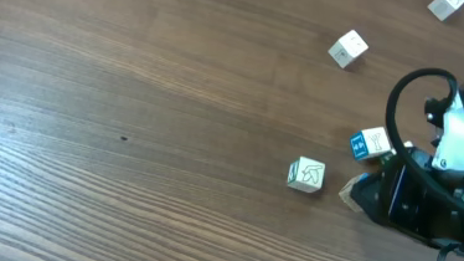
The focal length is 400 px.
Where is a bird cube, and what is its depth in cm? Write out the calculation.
Pixel: (305, 172)
Opposite edges: (289, 170), (322, 179)
Apparent span = sqrt((322 - 289)^2 + (179 - 170)^2) = 34 px
Physical span ≈ 3.7 cm
Distance = focal length * physical span / apparent span = 400 * 3.7 / 34 = 43.5 cm
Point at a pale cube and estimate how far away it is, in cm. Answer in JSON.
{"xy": [449, 1], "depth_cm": 55.1}
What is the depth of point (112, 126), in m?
0.45
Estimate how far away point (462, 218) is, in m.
0.28
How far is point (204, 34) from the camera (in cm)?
49.8
